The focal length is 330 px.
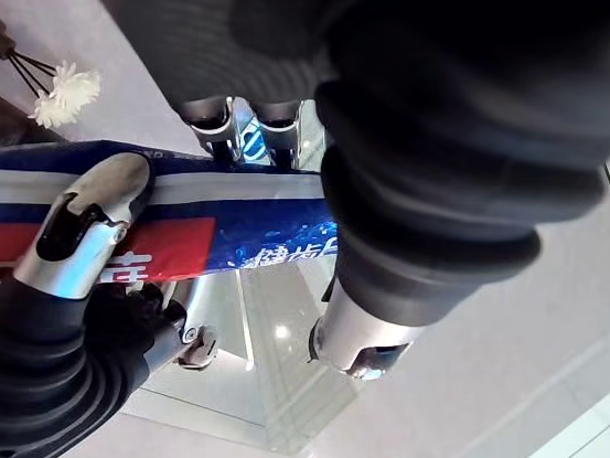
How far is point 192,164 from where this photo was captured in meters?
0.15

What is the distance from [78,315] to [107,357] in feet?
0.22

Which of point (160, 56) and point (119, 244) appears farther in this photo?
point (119, 244)

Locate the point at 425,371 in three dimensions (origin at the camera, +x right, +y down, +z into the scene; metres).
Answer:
(0.300, 0.357, 0.802)

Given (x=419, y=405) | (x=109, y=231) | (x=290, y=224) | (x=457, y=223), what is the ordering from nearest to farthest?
(x=457, y=223) → (x=109, y=231) → (x=290, y=224) → (x=419, y=405)

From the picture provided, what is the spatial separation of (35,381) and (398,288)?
14.0cm

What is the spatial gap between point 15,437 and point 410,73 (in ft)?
0.58

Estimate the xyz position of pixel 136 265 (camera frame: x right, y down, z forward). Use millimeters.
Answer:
(-71, 16, 143)

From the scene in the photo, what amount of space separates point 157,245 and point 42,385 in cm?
6.6

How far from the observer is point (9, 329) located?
4.73 inches

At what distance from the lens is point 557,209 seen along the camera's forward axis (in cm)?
6.4

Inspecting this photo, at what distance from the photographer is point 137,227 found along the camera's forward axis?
0.14 meters

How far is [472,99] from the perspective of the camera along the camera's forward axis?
0.137 feet

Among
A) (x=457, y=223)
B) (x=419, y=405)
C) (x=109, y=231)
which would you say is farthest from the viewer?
(x=419, y=405)

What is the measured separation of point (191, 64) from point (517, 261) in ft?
0.26

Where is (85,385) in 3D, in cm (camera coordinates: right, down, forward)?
(-9.7, 7.0, 15.0)

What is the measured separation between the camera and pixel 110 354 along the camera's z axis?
186 millimetres

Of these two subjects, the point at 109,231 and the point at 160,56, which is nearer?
the point at 160,56

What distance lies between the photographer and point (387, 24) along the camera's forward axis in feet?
0.14

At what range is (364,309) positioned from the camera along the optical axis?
81 mm

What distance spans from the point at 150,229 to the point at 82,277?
0.03m

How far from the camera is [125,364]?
0.634ft
